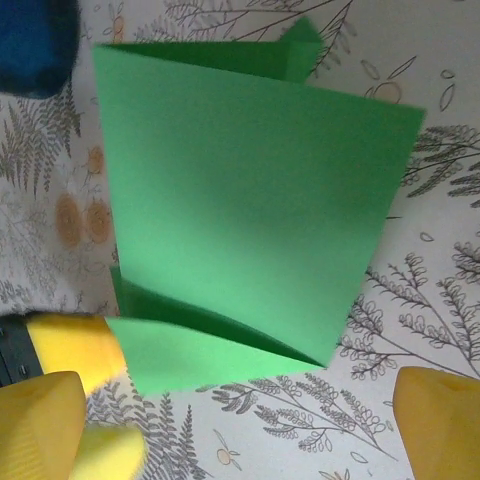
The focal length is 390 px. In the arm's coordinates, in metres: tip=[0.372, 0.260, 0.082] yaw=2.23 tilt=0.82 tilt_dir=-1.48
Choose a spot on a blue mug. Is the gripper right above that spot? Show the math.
Blue mug: at (15, 47)
Where the gripper would land: (359, 330)
Gap right in the picture ≈ -0.189 m
Gap up in the picture ≈ 0.146 m
Picture right, in the arm's axes = (cos(yaw), sin(yaw)) = (cos(2.23), sin(2.23)) = (-0.612, 0.790)
Picture up, in the arm's axes = (-sin(yaw), cos(yaw)) = (-0.790, -0.612)
Move = gap right · picture right + gap up · picture up = -0.189 · (-0.612, 0.790) + 0.146 · (-0.790, -0.612) = (0.000, -0.239) m
New position = tip + move = (0.372, 0.260) + (0.000, -0.239) = (0.372, 0.021) m
Length of the move = √(0.000² + (-0.239)²) = 0.239 m
Lined up (within 0.02 m)? 0.239 ≥ 0.02, so no
